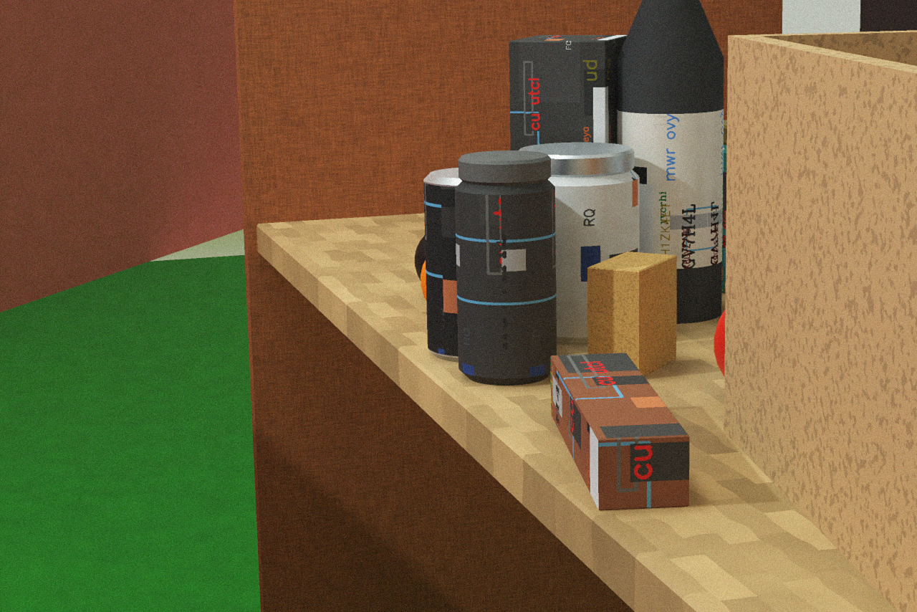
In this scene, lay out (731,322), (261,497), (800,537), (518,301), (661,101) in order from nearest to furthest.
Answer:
1. (800,537)
2. (731,322)
3. (518,301)
4. (661,101)
5. (261,497)

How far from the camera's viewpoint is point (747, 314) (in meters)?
0.950

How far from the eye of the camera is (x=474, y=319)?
111.6 cm

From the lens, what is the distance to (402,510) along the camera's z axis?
73.99 inches

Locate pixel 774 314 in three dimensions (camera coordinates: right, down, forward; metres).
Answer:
(0.158, 0.004, 0.899)

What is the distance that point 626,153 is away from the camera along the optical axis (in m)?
1.221

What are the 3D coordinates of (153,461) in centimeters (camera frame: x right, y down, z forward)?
(-58.5, 29.9, 345.8)

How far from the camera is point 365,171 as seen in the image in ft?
5.905

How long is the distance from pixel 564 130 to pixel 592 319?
0.663 feet

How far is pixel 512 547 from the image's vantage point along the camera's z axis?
1.922 meters

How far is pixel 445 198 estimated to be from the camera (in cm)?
116.3

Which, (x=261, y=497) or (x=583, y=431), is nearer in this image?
(x=583, y=431)

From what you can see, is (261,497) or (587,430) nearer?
(587,430)

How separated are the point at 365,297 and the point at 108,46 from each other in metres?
4.116

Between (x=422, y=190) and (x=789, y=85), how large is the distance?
0.980 meters

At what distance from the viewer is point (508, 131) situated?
1833 millimetres

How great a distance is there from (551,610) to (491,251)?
926 mm
